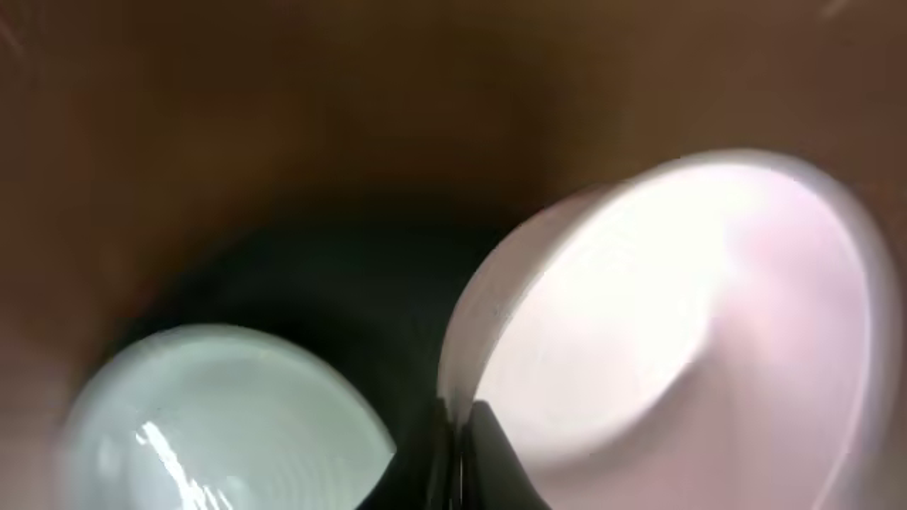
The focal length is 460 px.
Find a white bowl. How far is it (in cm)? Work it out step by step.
Position in the image: (218, 424)
Edges: (70, 417), (377, 417)
Span in the image = 377 - 70 = 307 px
True span ≈ 16.0 cm
Depth = focal length * true span / span in the image = 460 * 16.0 / 307 = 24.0 cm
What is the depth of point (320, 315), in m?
0.23
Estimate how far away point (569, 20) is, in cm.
21.3
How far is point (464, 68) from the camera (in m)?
0.22
